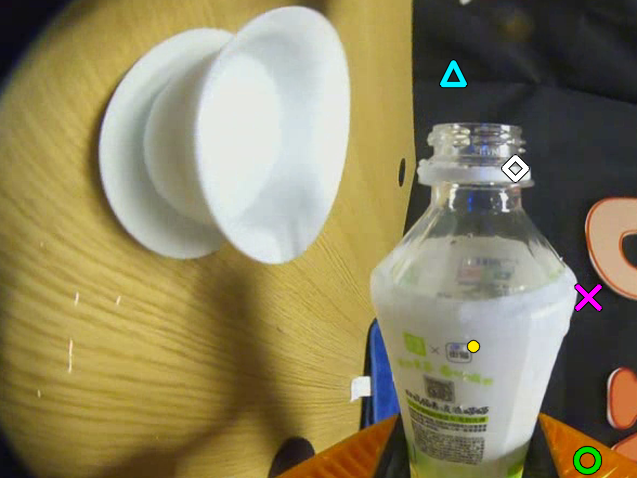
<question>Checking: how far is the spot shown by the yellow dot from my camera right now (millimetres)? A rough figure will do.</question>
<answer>71 millimetres</answer>
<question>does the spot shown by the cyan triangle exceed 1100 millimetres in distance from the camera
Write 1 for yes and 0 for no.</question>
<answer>0</answer>
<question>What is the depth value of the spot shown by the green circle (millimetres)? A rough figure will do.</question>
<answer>64 millimetres</answer>
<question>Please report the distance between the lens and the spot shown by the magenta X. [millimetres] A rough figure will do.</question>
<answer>422 millimetres</answer>
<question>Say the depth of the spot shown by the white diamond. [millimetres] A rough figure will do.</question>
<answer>77 millimetres</answer>
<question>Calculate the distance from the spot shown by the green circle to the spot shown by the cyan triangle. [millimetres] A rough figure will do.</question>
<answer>862 millimetres</answer>
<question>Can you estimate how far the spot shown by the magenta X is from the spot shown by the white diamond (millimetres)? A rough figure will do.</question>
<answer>527 millimetres</answer>
